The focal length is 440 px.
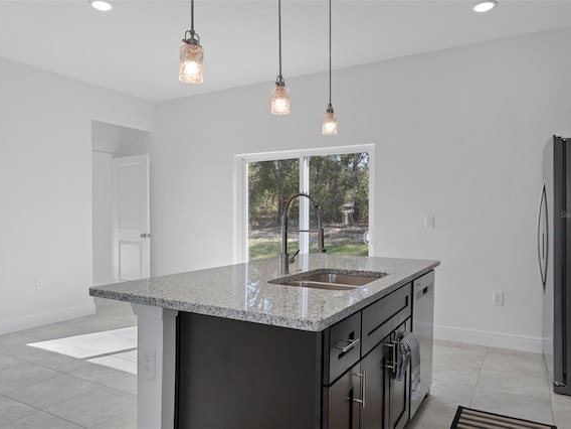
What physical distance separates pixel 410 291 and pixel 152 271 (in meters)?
4.46

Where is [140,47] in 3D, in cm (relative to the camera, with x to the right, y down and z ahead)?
(-135, -154, 401)

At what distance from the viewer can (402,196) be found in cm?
429

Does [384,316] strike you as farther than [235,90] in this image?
No

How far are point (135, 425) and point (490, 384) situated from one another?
2.35m

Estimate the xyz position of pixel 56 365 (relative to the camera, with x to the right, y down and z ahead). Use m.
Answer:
(-1.78, 1.17, 3.35)

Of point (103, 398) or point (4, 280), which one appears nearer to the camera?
point (103, 398)

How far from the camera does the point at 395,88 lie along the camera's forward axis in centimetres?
432

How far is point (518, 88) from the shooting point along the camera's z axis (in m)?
3.80

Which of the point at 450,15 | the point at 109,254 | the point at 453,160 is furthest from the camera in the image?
the point at 109,254

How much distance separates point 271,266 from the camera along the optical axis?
8.36 feet

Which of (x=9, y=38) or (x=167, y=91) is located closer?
(x=9, y=38)

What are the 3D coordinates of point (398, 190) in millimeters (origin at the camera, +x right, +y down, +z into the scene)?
(1111, -232, 4316)

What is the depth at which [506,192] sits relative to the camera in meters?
3.84

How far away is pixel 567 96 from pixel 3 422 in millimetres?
4601

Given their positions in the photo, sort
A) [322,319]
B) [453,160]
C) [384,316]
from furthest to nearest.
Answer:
[453,160]
[384,316]
[322,319]

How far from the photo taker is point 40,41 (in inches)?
152

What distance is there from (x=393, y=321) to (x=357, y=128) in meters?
2.84

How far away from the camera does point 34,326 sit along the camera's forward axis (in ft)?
14.6

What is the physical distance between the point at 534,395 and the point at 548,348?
434 millimetres

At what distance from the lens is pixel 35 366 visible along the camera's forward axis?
10.9ft

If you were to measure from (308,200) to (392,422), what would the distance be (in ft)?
10.4

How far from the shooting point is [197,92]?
215 inches
